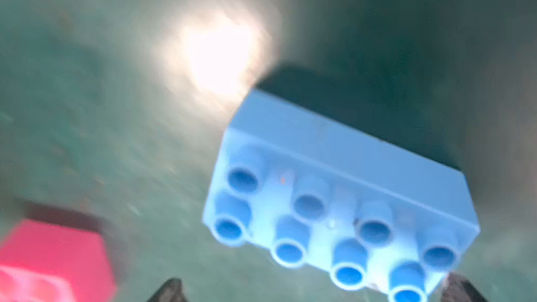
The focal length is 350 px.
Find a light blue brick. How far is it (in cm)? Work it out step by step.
Location: (339, 194)
Opposite edges: (217, 156), (465, 251)
Size in pixels = √((465 - 217)² + (251 - 156)²) = 266 px
Real size ≈ 6.5 cm
Distance = focal length · real size / size in pixels = 350 · 6.5 / 266 = 8.6 cm
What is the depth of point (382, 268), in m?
0.09
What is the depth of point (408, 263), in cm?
9.0
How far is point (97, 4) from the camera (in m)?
0.10
